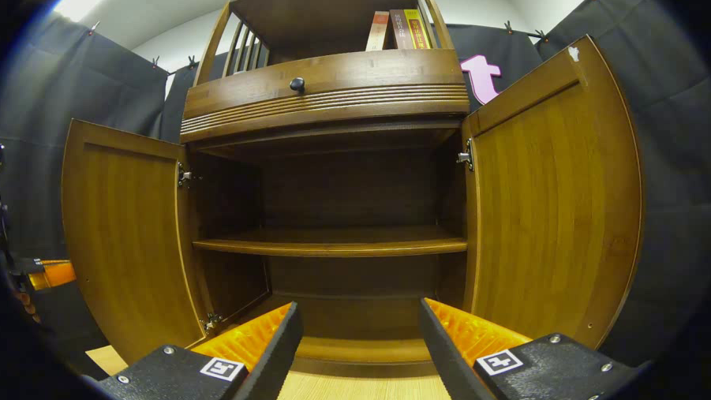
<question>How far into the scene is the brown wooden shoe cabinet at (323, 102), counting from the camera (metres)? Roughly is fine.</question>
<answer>0.37 m.</answer>
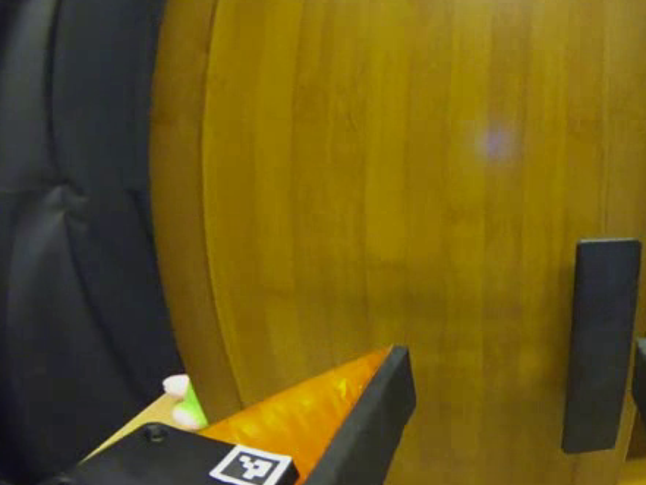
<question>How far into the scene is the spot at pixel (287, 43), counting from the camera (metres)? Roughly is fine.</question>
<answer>0.21 m.</answer>
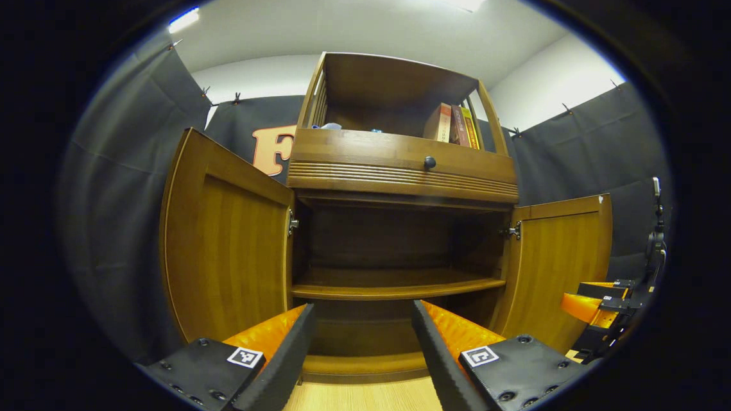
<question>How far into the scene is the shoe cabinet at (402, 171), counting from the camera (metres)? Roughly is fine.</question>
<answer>0.40 m.</answer>
